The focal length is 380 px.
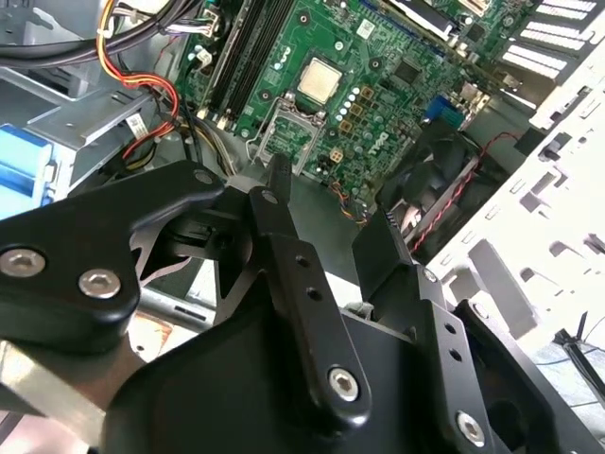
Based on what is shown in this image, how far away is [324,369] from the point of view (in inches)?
2.52

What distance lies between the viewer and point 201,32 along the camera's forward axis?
0.998 feet

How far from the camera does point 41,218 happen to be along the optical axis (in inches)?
2.73

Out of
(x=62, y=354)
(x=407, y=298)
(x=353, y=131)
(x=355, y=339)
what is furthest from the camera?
(x=353, y=131)

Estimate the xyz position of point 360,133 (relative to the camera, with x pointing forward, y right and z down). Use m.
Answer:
(0.377, 0.059, -0.092)

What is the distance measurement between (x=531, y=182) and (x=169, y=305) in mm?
275

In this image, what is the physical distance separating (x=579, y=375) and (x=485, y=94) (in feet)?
7.451

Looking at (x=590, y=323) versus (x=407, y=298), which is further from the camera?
(x=590, y=323)

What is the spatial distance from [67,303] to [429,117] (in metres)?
0.356

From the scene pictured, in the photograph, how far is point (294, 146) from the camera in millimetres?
386

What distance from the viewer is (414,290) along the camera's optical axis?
4.42 inches

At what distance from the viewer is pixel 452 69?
0.340 meters

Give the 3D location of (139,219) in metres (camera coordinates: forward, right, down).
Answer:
(0.081, -0.035, -0.001)

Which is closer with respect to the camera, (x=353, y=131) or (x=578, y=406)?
(x=353, y=131)

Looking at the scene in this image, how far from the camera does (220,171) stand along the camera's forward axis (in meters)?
0.411

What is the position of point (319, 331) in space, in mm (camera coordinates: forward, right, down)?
(71, 4, 20)

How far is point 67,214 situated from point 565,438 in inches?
4.51

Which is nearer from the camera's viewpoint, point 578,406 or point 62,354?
point 62,354

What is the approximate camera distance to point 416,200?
0.950 feet

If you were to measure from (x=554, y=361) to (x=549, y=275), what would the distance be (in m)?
1.838

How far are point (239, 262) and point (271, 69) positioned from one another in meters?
0.283

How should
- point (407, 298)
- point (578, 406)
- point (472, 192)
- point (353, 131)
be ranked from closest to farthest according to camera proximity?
point (407, 298) → point (472, 192) → point (353, 131) → point (578, 406)

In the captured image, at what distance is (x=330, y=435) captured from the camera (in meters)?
0.060
